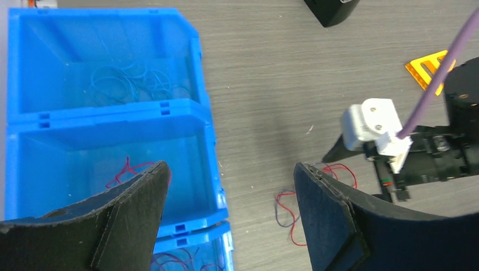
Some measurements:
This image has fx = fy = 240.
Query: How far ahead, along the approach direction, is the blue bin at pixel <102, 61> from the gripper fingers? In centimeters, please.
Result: 28.4 centimetres
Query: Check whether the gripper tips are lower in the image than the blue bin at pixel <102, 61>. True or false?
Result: true
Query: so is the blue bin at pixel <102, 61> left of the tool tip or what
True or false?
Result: true
